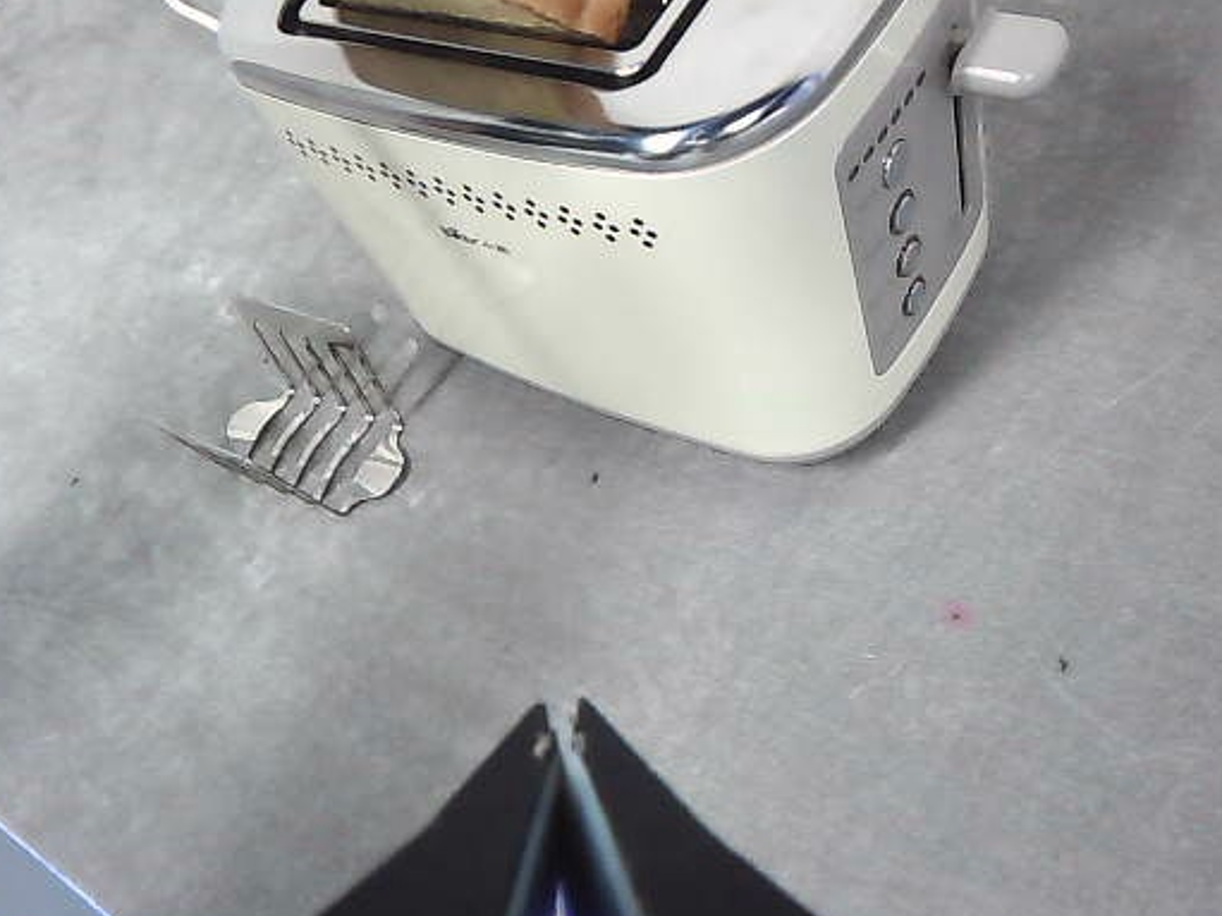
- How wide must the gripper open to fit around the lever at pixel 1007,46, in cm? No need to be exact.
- Best guess: 3 cm.
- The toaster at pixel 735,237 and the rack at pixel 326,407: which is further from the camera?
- The rack is further.
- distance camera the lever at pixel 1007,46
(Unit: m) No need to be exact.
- Estimated at 0.32 m.
